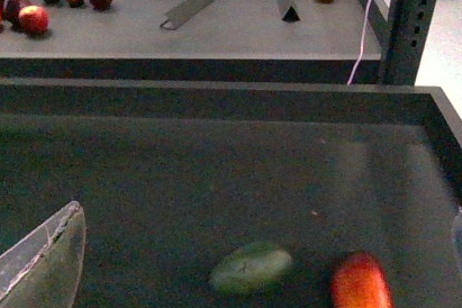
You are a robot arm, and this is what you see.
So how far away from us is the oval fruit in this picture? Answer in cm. ~45.8 centimeters
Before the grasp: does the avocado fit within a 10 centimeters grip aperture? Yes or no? yes
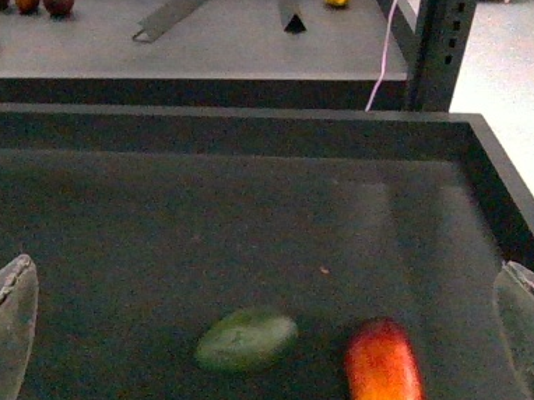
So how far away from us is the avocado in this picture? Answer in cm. ~50.7 centimeters
